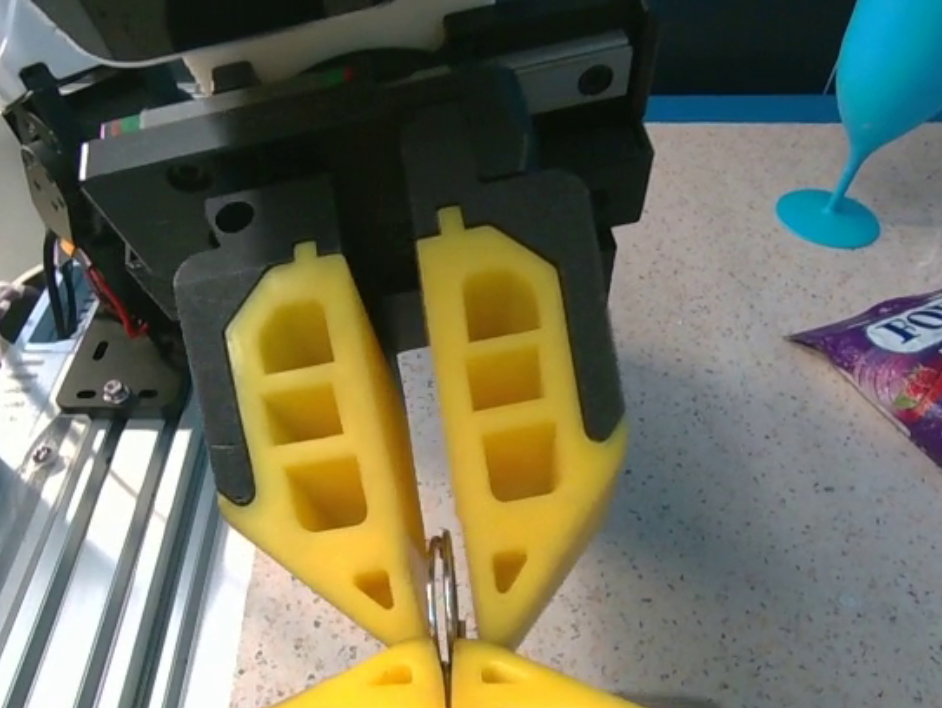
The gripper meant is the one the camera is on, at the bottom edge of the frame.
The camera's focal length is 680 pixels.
Q1. Would the gripper still be short of the purple snack packet at (918,352) after advancing 20 cm in the direction it points? Write 1 for yes and 0 for no.
A1. 1

Q2. To get my fingers lined up with the purple snack packet at (918,352), which way and how far do I move sideways?
A2. Right: 26.7 cm.

